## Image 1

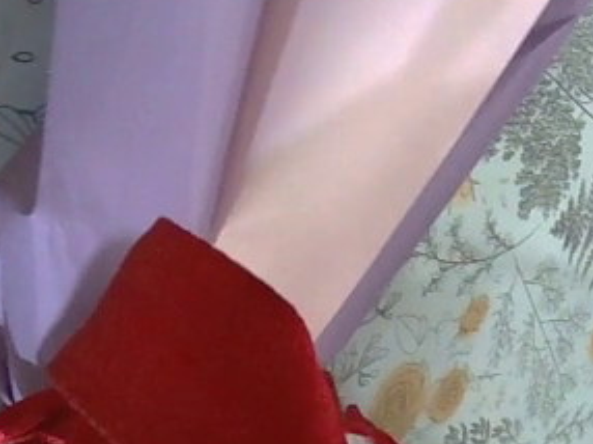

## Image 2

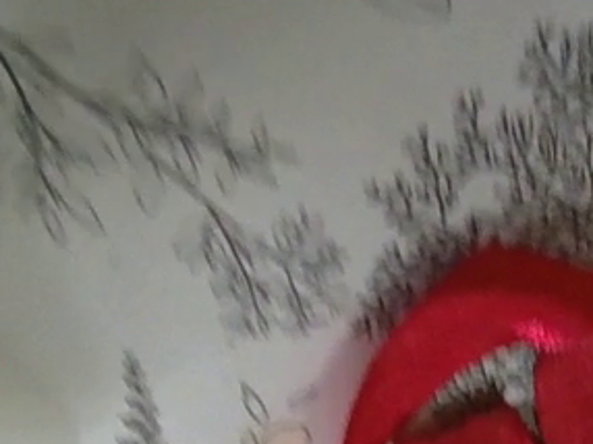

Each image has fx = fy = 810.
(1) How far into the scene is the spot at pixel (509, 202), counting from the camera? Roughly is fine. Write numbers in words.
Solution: Four inches
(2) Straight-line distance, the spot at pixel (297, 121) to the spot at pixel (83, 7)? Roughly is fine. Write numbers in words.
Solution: One inch
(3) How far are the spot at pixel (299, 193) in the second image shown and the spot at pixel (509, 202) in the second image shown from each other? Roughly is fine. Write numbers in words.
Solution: One inch
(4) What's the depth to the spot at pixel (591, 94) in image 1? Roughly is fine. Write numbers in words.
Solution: Fourteen inches
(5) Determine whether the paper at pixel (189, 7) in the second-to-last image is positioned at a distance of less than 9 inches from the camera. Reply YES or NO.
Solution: YES
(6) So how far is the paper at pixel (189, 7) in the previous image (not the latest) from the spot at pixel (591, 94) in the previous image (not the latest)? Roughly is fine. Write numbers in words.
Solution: Eleven inches
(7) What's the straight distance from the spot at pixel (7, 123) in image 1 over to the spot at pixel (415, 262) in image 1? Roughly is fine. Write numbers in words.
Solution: Seven inches
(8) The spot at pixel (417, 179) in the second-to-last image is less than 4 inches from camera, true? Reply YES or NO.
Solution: NO
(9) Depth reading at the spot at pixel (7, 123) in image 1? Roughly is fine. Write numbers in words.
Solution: Seven inches
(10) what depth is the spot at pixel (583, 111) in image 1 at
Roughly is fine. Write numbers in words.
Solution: Fourteen inches
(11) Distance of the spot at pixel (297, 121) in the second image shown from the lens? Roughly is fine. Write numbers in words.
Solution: Four inches
